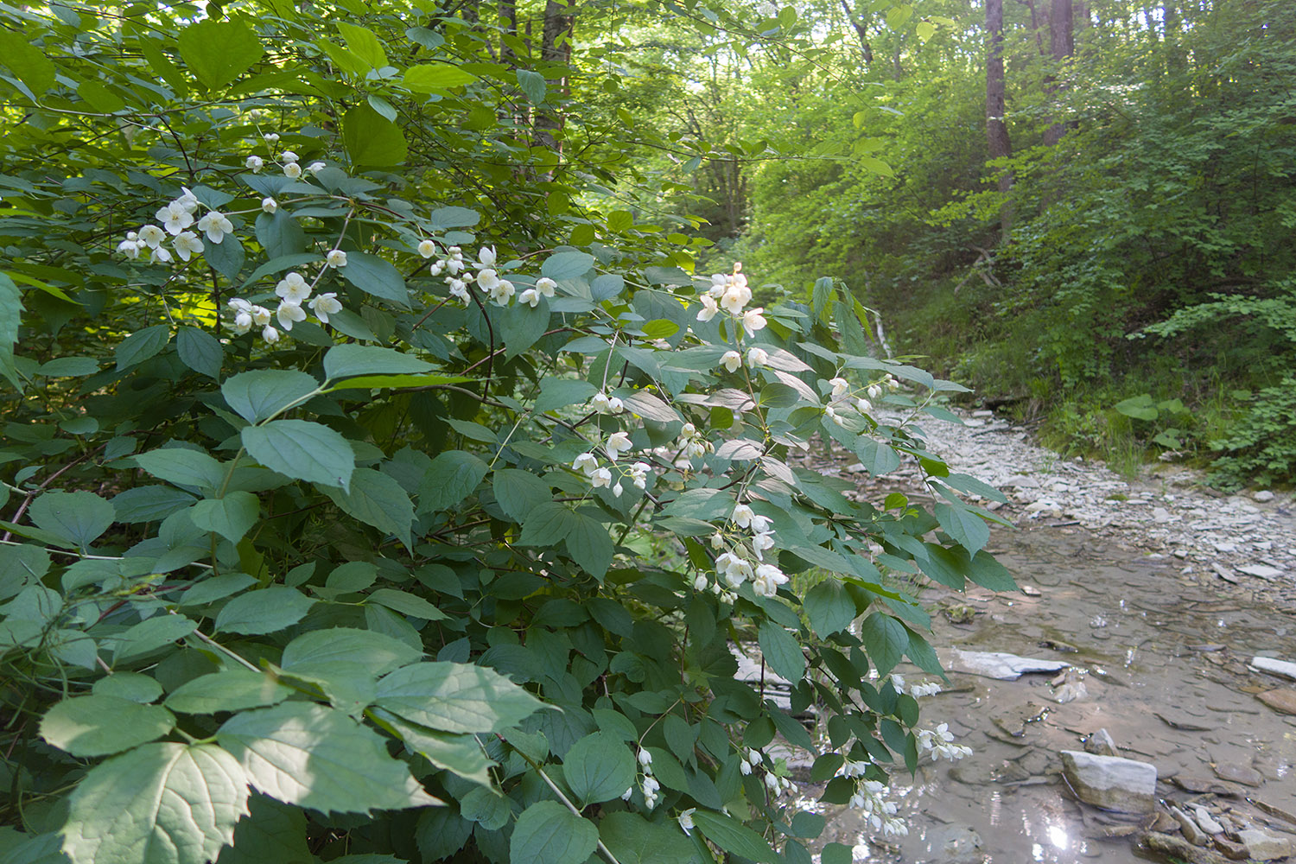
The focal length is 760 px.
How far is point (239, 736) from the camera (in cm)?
31.7
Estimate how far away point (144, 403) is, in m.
0.73
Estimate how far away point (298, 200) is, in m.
0.65
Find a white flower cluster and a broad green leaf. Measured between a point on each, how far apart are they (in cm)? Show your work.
White flower cluster: pixel (178, 231), depth ≈ 60.8 cm
Broad green leaf: pixel (320, 759), depth ≈ 31.2 cm
Gap across the image ≈ 38.2 cm
Depth gap = 60.8 - 31.2 = 29.6 cm
Straight-line distance = sqrt(gap across the image^2 + depth gap^2) = sqrt(38.2^2 + 29.6^2) = 48.3 cm
